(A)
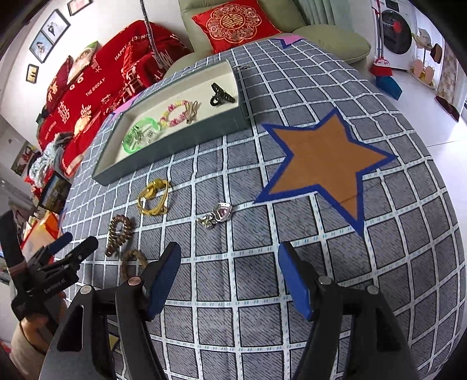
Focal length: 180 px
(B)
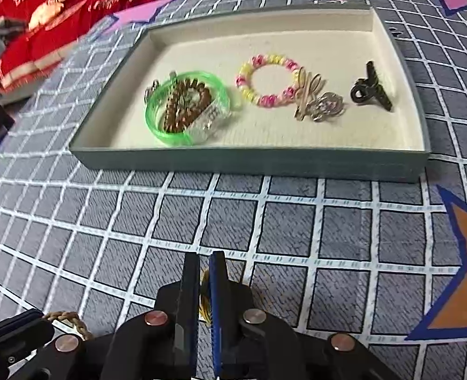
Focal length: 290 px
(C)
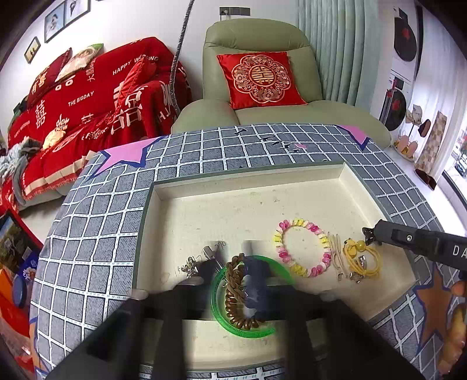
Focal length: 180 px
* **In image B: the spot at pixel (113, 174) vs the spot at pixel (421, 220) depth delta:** 8.7 cm
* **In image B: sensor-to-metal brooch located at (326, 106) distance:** 21.6 cm
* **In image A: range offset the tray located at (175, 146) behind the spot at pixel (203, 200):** 4.1 cm
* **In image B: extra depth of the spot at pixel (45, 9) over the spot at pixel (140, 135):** 94.5 cm
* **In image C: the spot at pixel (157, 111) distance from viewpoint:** 65.1 cm
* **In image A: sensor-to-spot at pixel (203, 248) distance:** 16.3 cm
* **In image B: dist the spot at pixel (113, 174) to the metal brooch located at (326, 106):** 19.5 cm
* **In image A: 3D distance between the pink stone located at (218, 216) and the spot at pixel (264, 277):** 7.1 cm
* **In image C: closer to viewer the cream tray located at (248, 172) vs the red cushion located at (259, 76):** the cream tray
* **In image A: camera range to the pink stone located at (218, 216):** 17.0 cm
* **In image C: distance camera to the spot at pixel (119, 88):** 93.1 cm
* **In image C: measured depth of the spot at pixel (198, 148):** 33.3 cm
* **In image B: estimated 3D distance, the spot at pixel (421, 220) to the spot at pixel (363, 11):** 23.6 cm
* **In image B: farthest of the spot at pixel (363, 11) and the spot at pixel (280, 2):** the spot at pixel (280, 2)
